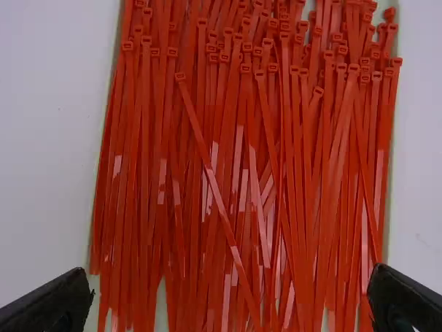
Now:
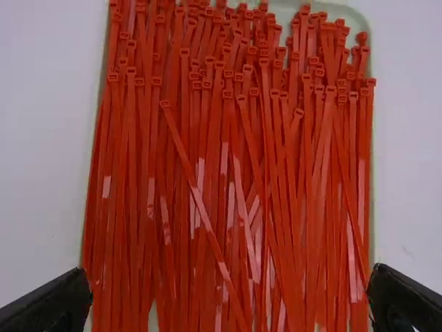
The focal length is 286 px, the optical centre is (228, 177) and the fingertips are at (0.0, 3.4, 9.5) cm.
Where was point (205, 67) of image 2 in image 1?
[223, 39]
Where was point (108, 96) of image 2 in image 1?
[122, 66]
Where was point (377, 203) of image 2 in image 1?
[394, 190]
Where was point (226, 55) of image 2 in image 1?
[246, 27]
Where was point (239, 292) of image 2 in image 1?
[249, 275]
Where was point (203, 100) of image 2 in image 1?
[220, 74]
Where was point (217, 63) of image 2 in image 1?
[236, 35]
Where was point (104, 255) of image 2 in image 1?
[114, 232]
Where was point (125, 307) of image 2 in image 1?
[133, 282]
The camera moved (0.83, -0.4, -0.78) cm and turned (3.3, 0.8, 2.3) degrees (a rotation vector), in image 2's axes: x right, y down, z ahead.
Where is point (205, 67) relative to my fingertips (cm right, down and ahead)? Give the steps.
In image 1: (223, 39)
Lens distortion: small
Corrected for the turn = (223, 39) rotated by (-3.3, -0.8, -2.3) degrees = (214, 59)
Parallax in x = 214 - 205 = 9 px, too small to triangulate
Estimated depth ~ 26.5 cm
Right of the camera = (x - centre x) * depth / focal length = (205 - 228) * 26.5 / 286 = -2.1 cm
Down from the camera = (y - centre y) * depth / focal length = (67 - 177) * 26.5 / 286 = -10.2 cm
Offset = (right, down, depth) - fingertips = (-2.1, -10.2, 26.5) - (0.0, 3.4, 9.5) = (-2.1, -13.6, 17.0) cm
Between the fingers? no
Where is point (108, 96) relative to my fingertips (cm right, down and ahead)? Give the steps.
In image 1: (122, 66)
Lens distortion: small
Corrected for the turn = (122, 66) rotated by (-3.3, -0.8, -2.3) degrees = (116, 88)
Parallax in x = 116 - 108 = 8 px, too small to triangulate
Estimated depth ~ 24.7 cm
Right of the camera = (x - centre x) * depth / focal length = (108 - 228) * 24.7 / 286 = -10.4 cm
Down from the camera = (y - centre y) * depth / focal length = (96 - 177) * 24.7 / 286 = -7.0 cm
Offset = (right, down, depth) - fingertips = (-10.4, -7.0, 24.7) - (0.0, 3.4, 9.5) = (-10.4, -10.4, 15.2) cm
Between the fingers? no
